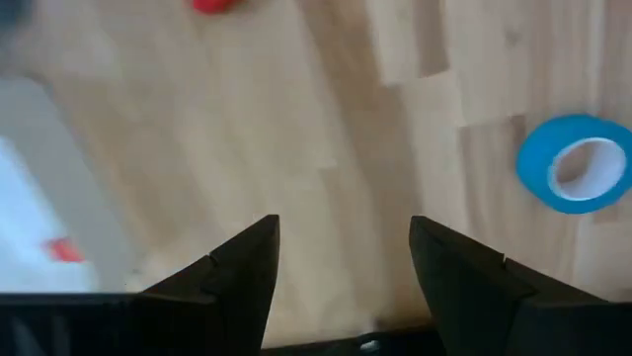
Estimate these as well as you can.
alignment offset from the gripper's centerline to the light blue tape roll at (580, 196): Right: 16.4 cm; down: 2.6 cm
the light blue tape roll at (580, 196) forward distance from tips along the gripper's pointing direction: 9.8 cm
